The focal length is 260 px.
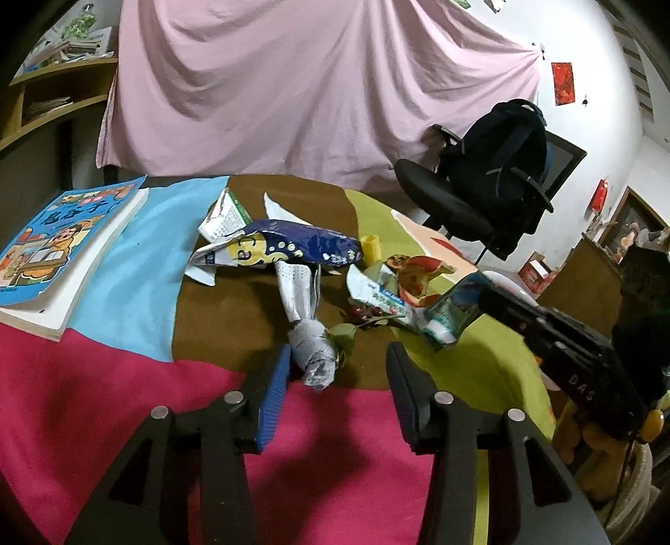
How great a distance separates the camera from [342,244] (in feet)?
0.666

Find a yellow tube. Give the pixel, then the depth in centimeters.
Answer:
(371, 247), 22.0 centimeters

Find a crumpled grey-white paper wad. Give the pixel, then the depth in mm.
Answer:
(314, 348), 113 mm

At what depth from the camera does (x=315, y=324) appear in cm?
12.8

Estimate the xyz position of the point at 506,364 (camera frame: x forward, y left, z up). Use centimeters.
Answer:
(19.3, -15.9, -7.7)

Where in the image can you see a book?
(63, 239)

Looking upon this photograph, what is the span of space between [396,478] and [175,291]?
6.32 inches

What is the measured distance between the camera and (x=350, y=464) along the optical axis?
98 millimetres

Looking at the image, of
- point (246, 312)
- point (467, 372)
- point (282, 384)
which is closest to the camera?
point (282, 384)

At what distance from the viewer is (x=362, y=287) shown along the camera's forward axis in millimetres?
178

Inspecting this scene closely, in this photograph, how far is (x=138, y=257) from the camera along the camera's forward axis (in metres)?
0.147

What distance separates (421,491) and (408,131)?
1.135m

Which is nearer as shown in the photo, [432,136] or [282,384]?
[282,384]

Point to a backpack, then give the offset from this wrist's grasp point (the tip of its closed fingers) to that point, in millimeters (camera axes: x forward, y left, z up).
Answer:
[482,189], offset (558, -466, 333)

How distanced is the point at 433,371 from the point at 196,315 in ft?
0.506

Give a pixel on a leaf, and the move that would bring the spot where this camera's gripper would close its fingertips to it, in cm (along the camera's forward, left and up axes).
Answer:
(341, 333), offset (-0.6, -0.3, 1.0)

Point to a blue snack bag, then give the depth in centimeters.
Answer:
[302, 247], 16.0 centimeters

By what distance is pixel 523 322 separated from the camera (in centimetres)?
13.3

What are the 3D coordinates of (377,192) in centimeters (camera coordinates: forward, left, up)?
(110.6, -18.5, 40.7)

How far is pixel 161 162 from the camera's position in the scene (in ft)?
2.278

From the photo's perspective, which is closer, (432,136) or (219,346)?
(219,346)

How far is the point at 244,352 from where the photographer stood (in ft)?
0.408

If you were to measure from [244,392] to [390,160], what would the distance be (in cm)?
112.4
